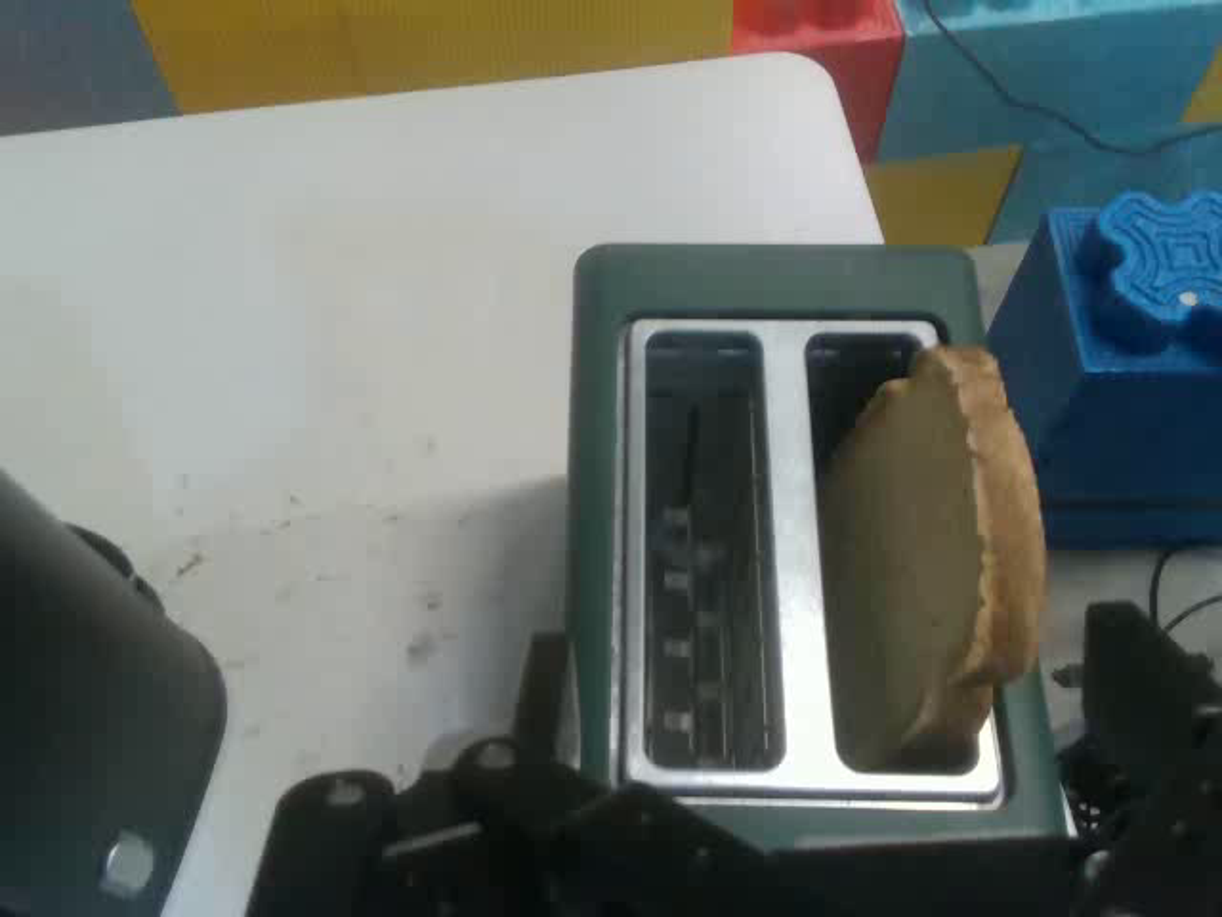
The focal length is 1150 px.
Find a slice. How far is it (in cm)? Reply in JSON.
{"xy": [936, 554], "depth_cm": 28.8}
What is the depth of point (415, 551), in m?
0.49
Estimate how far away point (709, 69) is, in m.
0.63
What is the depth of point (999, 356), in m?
1.02
